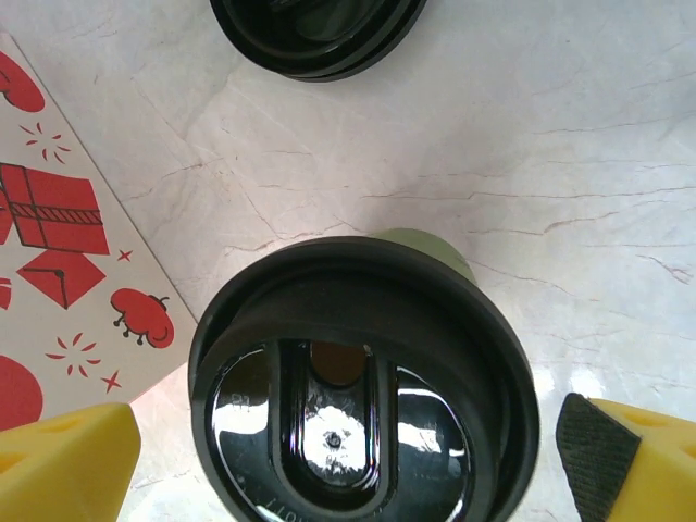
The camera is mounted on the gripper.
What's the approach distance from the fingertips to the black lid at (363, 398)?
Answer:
roughly 0.7cm
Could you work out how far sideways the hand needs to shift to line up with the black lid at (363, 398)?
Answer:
0.3cm right
